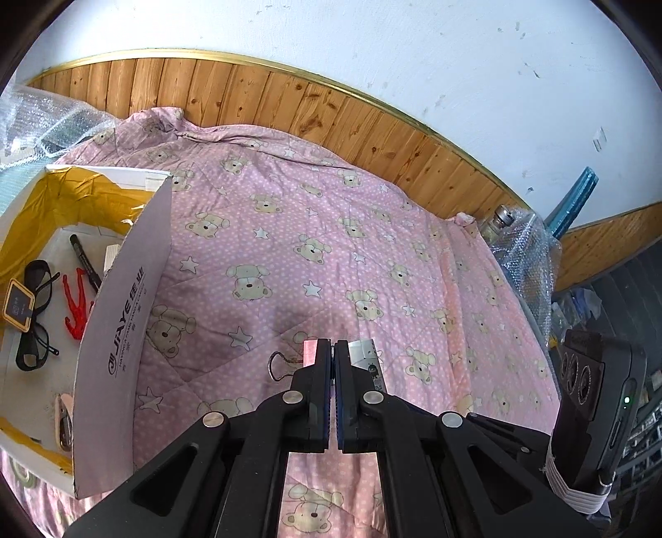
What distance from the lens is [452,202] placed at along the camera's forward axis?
2.351ft

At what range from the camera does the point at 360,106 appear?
0.494 meters

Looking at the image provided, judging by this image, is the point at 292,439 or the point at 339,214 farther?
the point at 339,214

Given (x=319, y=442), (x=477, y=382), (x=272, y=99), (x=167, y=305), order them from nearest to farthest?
1. (x=319, y=442)
2. (x=167, y=305)
3. (x=477, y=382)
4. (x=272, y=99)

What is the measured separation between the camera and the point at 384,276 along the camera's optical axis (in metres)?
0.453

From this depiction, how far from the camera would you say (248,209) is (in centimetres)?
41.8

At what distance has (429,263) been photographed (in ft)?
1.800

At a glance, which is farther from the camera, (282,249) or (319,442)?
(282,249)

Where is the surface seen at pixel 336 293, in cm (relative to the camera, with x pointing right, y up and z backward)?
(0.7, -1.9, -38.0)

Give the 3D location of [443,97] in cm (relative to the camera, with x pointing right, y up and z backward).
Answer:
(27.9, 45.5, -46.6)

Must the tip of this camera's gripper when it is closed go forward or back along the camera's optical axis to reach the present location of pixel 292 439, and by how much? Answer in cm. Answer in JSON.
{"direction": "back", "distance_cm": 6.4}

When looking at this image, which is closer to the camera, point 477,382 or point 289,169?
point 477,382

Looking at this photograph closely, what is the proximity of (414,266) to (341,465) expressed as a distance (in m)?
0.405

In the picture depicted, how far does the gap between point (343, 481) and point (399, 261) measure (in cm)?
40.7

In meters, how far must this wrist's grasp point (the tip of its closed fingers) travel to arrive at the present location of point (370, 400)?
0.055

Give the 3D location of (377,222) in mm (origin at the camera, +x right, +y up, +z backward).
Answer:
(103, 130, -558)

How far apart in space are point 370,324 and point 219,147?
0.490 metres

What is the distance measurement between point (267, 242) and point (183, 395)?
25.5 centimetres

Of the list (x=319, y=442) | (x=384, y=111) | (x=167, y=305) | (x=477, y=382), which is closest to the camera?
(x=319, y=442)

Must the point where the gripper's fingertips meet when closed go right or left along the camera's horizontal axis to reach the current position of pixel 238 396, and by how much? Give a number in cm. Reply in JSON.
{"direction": "left", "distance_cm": 9.6}

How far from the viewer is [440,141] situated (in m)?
0.560

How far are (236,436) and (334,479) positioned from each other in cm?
22.1

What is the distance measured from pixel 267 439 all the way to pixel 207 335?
23.5 cm

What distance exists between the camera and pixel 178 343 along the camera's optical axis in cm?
23.8

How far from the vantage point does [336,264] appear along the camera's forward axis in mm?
414

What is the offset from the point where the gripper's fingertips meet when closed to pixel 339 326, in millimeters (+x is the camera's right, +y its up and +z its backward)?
(11, -28, -213)

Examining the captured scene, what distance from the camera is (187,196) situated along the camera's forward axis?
1.216ft
